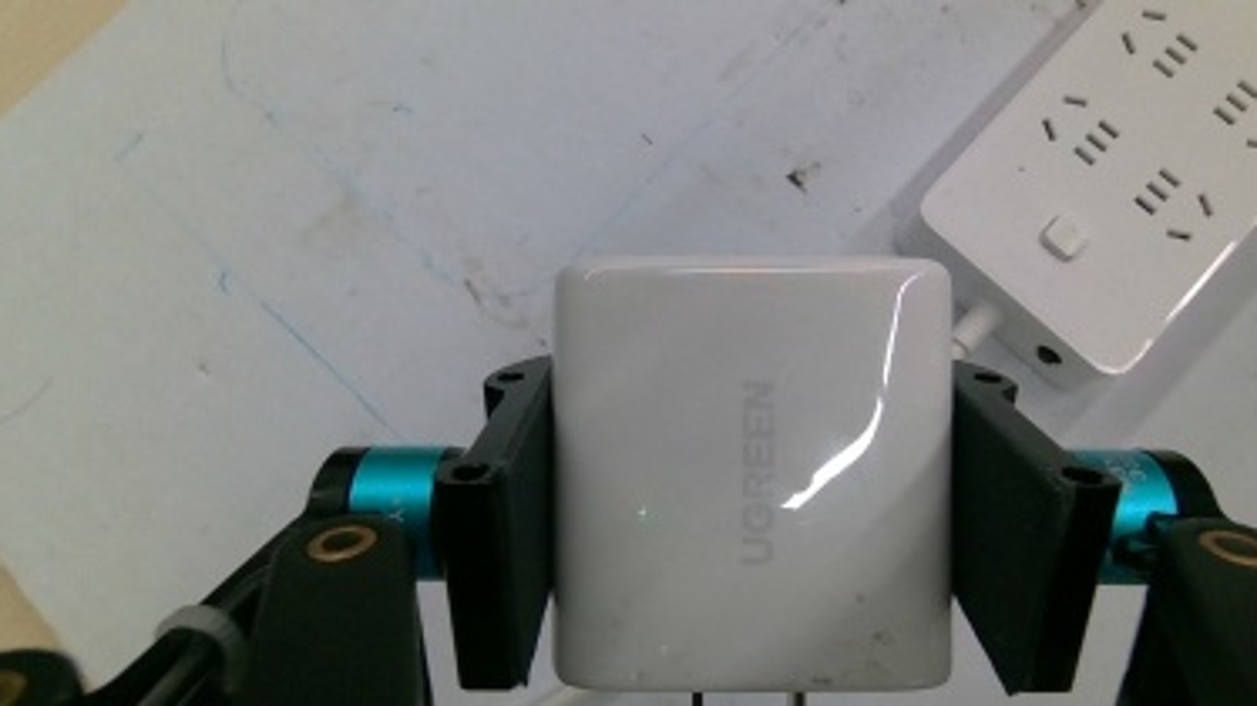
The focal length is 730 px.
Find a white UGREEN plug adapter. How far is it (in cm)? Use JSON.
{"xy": [751, 388], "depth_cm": 8.9}
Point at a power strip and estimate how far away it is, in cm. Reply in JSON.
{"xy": [1147, 146], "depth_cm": 23.9}
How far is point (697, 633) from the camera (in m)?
0.090
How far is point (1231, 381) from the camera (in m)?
0.254
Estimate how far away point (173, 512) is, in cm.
25.9
